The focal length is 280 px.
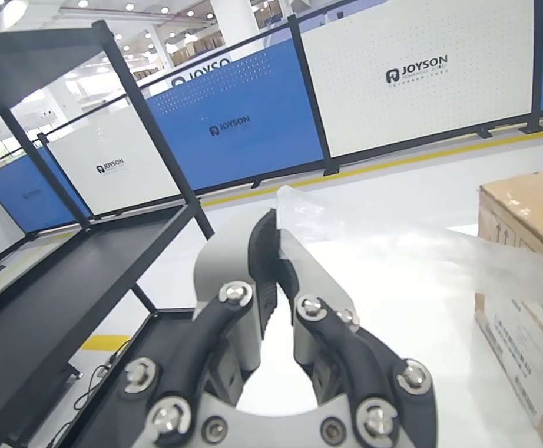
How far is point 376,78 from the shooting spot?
2.07m

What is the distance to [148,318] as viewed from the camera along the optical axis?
2.854 feet

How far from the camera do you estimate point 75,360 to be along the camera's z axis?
56.56 inches

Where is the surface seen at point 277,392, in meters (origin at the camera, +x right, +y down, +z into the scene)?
(0.006, 0.189, 0.306)

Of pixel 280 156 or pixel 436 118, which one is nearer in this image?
pixel 436 118

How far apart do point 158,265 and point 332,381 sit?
6.946 feet

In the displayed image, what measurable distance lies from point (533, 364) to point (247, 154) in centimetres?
253.6

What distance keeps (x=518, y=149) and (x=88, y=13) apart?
5594mm

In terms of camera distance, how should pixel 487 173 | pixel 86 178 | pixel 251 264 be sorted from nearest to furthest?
pixel 251 264 → pixel 487 173 → pixel 86 178

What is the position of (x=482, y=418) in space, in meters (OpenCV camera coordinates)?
(0.182, 0.168, 0.223)

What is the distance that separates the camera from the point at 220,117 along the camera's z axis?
2.43 metres

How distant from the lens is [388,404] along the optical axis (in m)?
0.06

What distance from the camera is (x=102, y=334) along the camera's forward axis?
5.078 feet

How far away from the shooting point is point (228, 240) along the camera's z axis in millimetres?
113

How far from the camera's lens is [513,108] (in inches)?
76.61

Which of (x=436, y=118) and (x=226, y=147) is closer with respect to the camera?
(x=436, y=118)

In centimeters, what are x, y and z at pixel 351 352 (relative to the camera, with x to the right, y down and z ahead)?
(2.1, 3.4, 7.3)

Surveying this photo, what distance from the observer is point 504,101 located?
76.25 inches

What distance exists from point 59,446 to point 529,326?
892 mm

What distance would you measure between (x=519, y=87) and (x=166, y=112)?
8.926 feet

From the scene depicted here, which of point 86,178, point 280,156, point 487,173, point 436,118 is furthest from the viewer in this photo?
point 86,178

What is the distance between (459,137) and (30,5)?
5.31 metres

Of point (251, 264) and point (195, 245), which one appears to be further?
point (195, 245)
